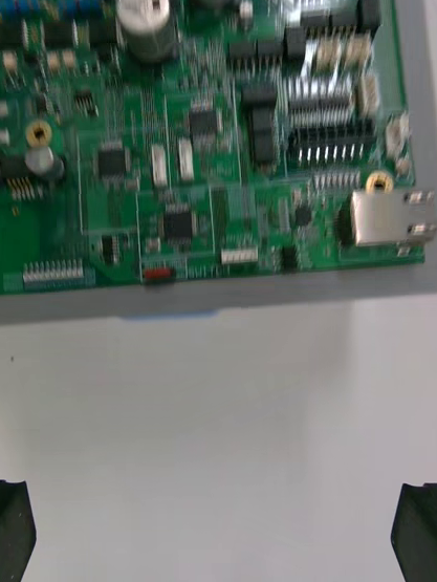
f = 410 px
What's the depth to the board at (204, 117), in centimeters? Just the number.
14.6
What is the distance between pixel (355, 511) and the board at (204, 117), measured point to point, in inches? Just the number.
10.2
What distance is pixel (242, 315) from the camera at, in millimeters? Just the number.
286
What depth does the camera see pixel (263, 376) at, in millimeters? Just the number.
282
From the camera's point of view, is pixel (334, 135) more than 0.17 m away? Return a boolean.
False
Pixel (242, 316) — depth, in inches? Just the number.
11.3
